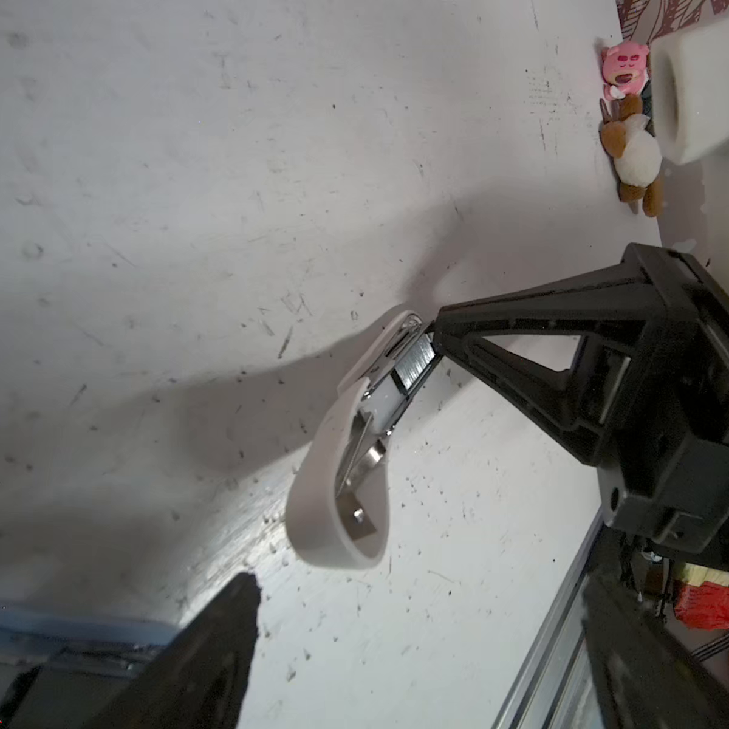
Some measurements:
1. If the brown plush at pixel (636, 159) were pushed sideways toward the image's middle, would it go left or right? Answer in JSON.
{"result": "left"}
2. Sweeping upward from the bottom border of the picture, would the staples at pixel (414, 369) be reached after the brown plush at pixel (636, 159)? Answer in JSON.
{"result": "no"}
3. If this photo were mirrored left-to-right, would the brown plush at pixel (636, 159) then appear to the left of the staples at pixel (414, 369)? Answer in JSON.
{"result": "yes"}
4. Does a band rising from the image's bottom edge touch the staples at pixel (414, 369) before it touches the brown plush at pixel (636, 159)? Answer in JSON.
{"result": "yes"}
